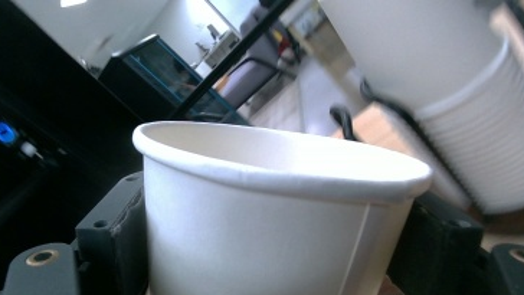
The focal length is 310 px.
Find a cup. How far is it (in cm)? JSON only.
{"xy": [271, 238], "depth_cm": 5.6}
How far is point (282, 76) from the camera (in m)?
3.59
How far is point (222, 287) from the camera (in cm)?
6.2
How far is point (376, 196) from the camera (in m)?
0.06
